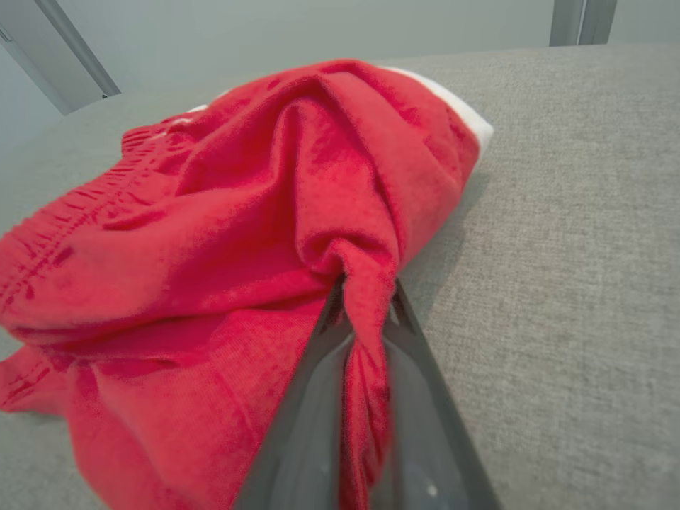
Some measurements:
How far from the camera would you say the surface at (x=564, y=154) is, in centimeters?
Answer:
14.4 centimeters.
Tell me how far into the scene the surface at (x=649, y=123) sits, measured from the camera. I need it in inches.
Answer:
5.7 inches.
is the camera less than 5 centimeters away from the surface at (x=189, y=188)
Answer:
No.
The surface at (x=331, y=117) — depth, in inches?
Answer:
3.6 inches.
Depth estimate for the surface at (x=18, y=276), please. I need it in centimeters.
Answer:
10.5 centimeters.
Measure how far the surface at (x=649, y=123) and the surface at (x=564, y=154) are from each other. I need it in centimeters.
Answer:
4.3 centimeters.
